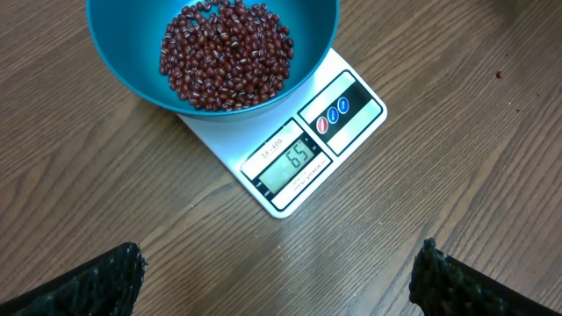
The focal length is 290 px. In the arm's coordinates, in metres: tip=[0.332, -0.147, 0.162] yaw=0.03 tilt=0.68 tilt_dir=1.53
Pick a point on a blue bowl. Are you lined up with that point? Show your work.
Blue bowl: pixel (212, 53)
Going straight down, the gripper lands at: (270, 236)
Offset right in the image ~ -0.053 m
Offset up in the image ~ 0.150 m
Image right, in the arm's axes = (cos(yaw), sin(yaw)) = (cos(0.03), sin(0.03)) = (1.000, 0.030)
Image up, in the arm's axes = (-sin(yaw), cos(yaw)) = (-0.030, 1.000)
Move = offset right * image right + offset up * image up = -0.053 * (1.000, 0.030) + 0.150 * (-0.030, 1.000) = (-0.057, 0.148) m
Goal = tip + move = (0.332, -0.147) + (-0.057, 0.148) = (0.275, 0.001) m
Distance to move = sqrt((-0.057)**2 + 0.148**2) = 0.159 m
Lined up (within 0.02 m)? 0.159 >= 0.02, so no
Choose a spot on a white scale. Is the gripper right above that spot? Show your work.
White scale: pixel (291, 158)
Going straight down, the gripper lands at: (270, 236)
Offset right in the image ~ 0.017 m
Offset up in the image ~ 0.069 m
Image right, in the arm's axes = (cos(yaw), sin(yaw)) = (cos(0.03), sin(0.03)) = (1.000, 0.030)
Image up, in the arm's axes = (-sin(yaw), cos(yaw)) = (-0.030, 1.000)
Move = offset right * image right + offset up * image up = 0.017 * (1.000, 0.030) + 0.069 * (-0.030, 1.000) = (0.015, 0.070) m
Goal = tip + move = (0.332, -0.147) + (0.015, 0.070) = (0.347, -0.077) m
Distance to move = sqrt(0.015**2 + 0.070**2) = 0.072 m
Lined up (within 0.02 m)? 0.072 >= 0.02, so no
